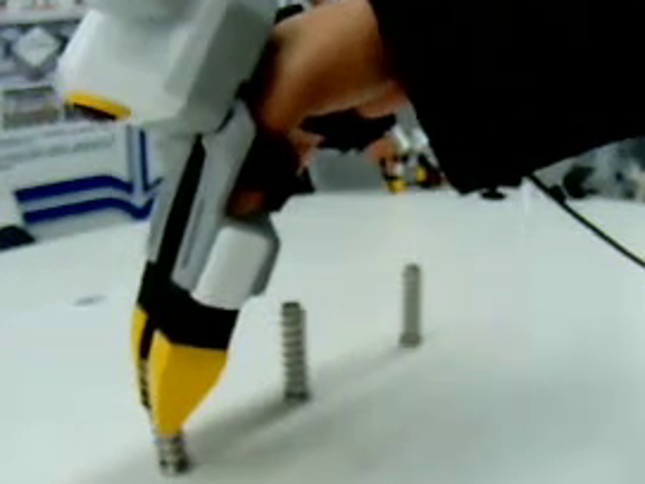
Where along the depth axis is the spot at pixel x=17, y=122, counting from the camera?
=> 1.827 m
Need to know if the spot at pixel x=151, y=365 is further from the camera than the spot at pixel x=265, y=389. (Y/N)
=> N
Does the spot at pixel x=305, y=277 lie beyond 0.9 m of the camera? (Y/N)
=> N
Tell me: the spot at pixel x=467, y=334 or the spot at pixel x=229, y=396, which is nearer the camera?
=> The spot at pixel x=229, y=396
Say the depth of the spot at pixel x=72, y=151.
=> 2.032 m
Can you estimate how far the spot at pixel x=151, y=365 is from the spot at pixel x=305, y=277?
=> 0.362 m
